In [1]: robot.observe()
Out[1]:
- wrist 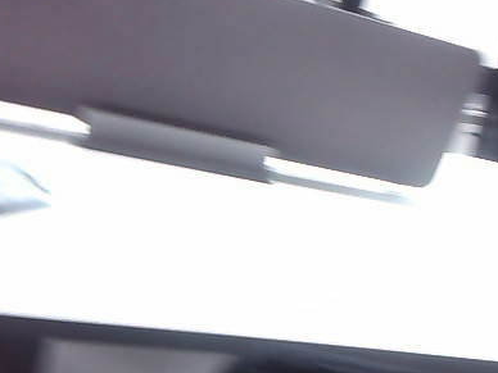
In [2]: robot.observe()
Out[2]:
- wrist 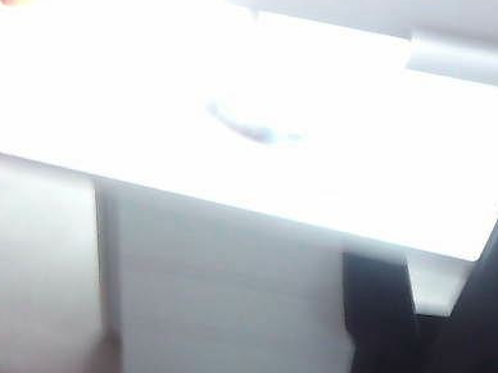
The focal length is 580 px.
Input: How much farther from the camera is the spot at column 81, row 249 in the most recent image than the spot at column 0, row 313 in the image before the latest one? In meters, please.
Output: 1.09m
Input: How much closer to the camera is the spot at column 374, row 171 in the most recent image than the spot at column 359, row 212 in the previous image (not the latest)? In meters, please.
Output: 0.46m
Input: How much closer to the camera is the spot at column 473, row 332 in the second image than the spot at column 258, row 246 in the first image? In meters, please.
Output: 0.36m
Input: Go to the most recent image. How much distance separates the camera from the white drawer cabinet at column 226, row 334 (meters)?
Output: Approx. 0.94m
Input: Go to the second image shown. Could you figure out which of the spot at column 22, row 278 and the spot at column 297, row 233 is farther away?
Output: The spot at column 22, row 278
